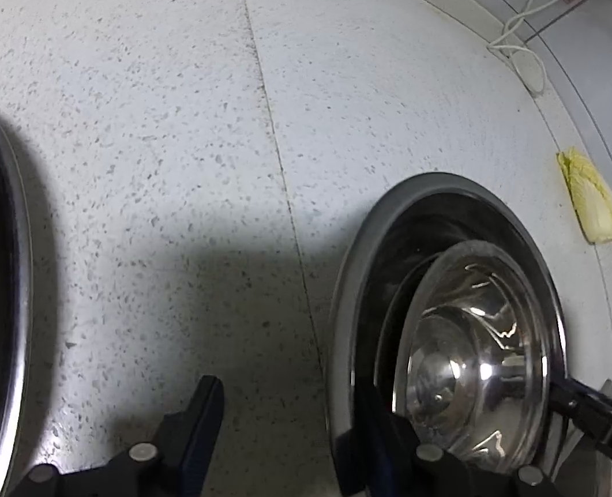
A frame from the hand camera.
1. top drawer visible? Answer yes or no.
No
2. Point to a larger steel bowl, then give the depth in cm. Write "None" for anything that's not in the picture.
<368, 260>, 10.7 cm
